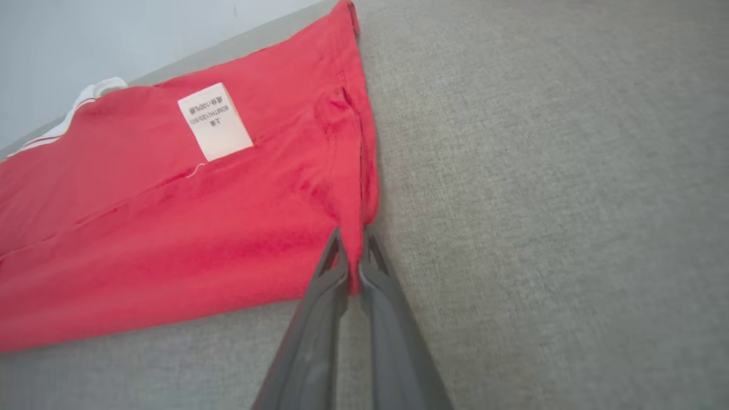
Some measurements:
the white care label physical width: 2.6 centimeters.
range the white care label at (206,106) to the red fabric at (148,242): 8.0 centimeters.
